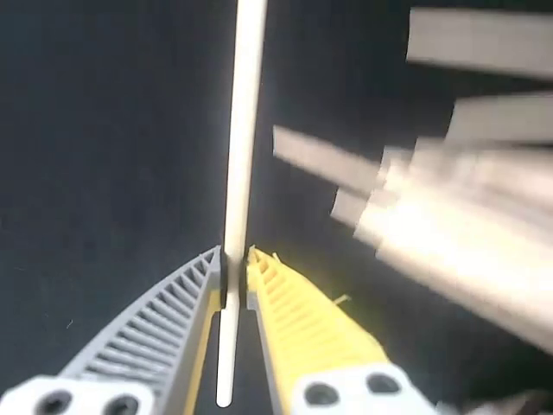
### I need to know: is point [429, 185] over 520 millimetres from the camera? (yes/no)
No

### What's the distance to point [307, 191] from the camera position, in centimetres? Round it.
Roughly 23 centimetres

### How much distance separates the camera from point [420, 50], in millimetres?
Roughly 203 millimetres

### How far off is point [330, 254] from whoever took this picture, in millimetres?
Roughly 231 millimetres

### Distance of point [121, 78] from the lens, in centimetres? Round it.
Roughly 23 centimetres

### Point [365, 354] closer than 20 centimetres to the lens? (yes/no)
Yes

